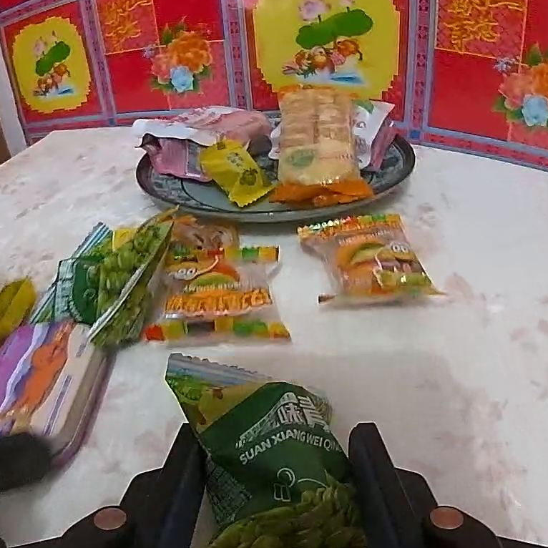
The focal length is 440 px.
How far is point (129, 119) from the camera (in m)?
0.383
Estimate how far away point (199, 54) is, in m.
0.318
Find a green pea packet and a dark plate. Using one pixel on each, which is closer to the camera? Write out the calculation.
Green pea packet: pixel (278, 472), depth: about 8.8 cm
Dark plate: pixel (393, 162), depth: about 25.9 cm
Compare the depths: 8.8 < 25.9
Closer to the camera: green pea packet
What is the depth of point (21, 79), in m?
0.378
